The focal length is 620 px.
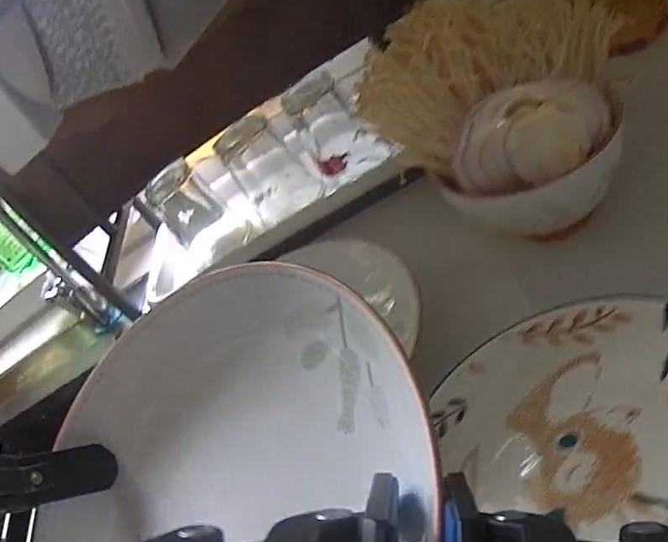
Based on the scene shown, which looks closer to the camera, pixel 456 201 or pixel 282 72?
pixel 456 201

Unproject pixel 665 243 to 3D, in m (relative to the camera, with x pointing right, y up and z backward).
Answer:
(0.182, 0.019, -0.308)

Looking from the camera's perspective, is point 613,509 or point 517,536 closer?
point 517,536

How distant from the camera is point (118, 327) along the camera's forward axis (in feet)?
1.903

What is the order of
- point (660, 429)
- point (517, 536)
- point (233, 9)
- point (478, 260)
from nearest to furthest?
point (517, 536) < point (660, 429) < point (478, 260) < point (233, 9)

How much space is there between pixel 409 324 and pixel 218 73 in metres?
0.280

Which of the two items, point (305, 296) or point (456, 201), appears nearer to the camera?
point (305, 296)

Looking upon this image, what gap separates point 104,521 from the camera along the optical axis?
196 millimetres

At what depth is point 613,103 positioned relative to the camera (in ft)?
1.012

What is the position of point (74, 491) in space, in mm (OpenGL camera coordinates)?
(-89, -71, -185)

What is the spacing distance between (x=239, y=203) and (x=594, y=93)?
13.14 inches

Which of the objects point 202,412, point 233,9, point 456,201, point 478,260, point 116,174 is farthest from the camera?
point 116,174

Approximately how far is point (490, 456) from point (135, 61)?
33.8 cm

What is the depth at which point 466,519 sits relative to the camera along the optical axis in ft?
0.326

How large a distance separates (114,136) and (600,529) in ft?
1.522

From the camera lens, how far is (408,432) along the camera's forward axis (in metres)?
0.141

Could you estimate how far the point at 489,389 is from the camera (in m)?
0.286

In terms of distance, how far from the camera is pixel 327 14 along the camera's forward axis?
457mm

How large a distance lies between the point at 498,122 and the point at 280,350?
6.64 inches

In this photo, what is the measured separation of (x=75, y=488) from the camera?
0.607 ft

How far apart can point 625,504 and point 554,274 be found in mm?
150

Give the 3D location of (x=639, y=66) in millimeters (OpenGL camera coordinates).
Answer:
(236, 170, -430)

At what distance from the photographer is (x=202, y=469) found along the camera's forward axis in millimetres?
197
